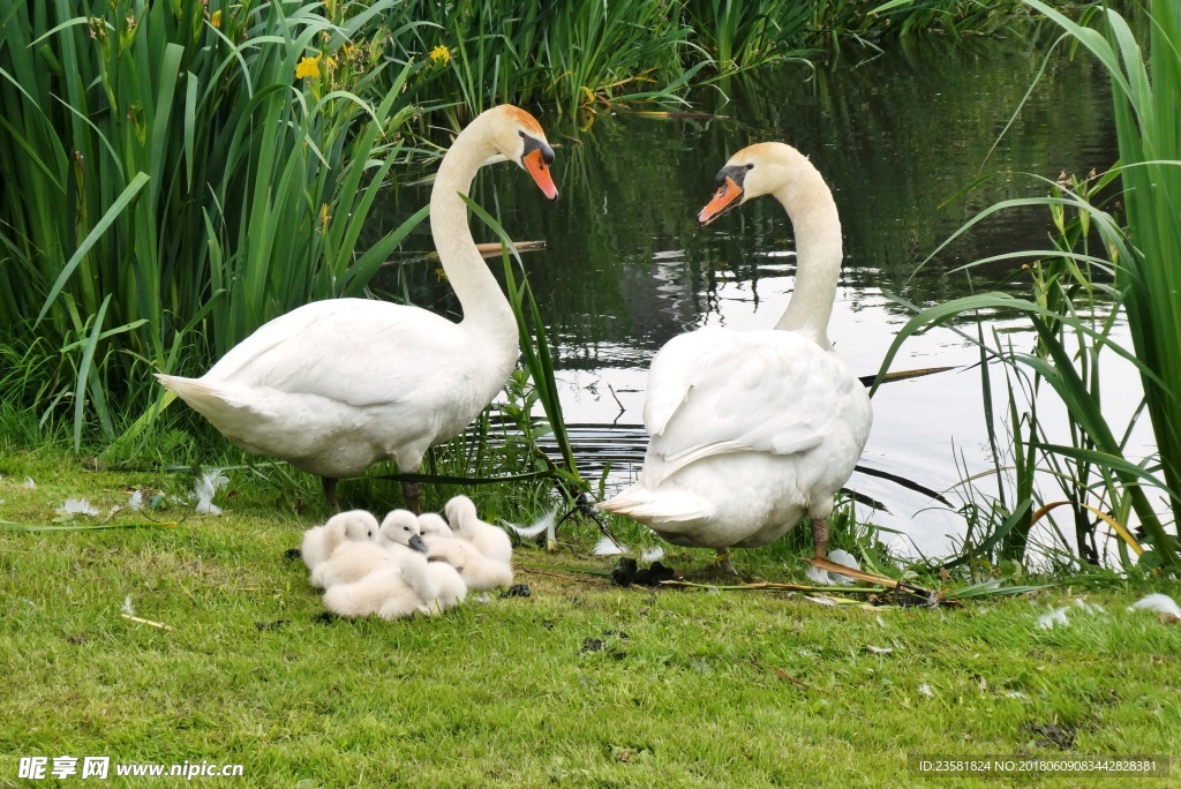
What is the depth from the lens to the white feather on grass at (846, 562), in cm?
485.2
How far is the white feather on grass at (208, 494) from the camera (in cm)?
505.1
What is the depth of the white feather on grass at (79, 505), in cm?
466.4
